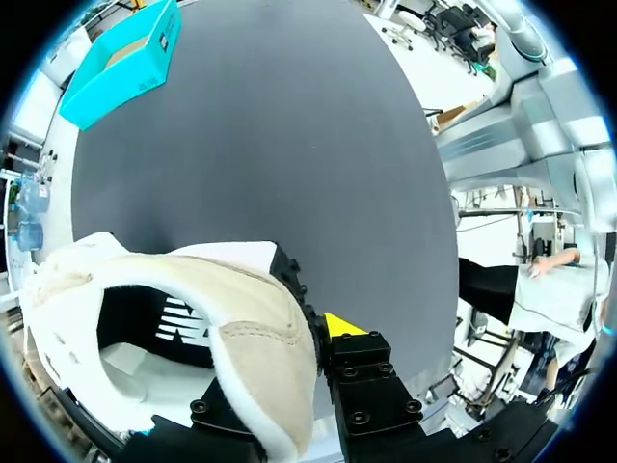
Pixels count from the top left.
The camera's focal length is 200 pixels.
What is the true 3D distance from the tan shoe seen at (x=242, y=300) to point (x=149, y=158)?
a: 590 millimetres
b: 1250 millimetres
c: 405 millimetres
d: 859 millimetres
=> c
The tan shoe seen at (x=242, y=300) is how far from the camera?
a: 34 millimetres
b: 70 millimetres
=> b
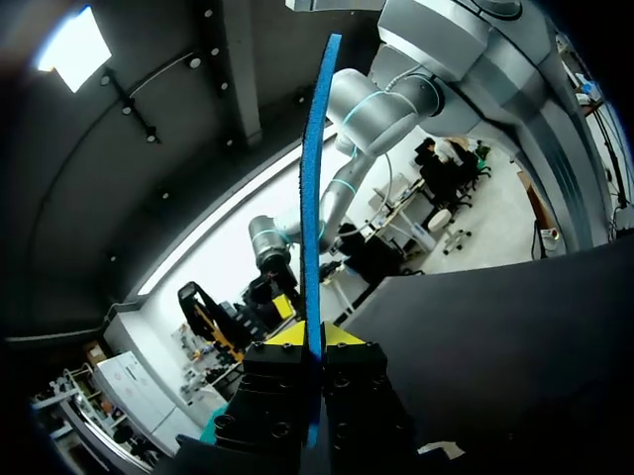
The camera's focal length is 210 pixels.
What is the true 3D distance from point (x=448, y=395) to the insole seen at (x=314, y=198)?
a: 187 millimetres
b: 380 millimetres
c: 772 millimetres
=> b
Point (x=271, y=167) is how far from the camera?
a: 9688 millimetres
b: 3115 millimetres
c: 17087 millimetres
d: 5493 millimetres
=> b
